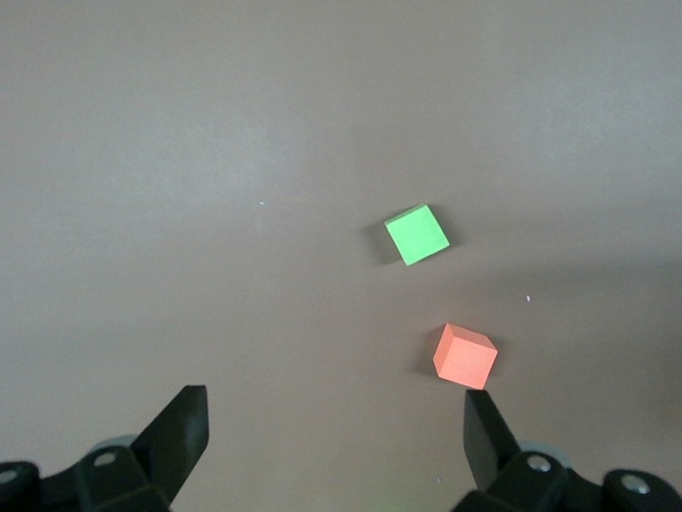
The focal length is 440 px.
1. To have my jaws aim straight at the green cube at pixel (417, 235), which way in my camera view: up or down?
up
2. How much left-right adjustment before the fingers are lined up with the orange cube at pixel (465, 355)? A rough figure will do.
right by 14 centimetres
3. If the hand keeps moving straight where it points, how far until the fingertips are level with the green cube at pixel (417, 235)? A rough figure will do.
40 centimetres
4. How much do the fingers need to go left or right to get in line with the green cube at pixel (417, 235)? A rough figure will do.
right by 8 centimetres
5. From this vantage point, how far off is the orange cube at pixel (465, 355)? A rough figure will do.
58 centimetres
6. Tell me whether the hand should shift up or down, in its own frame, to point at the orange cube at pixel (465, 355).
down
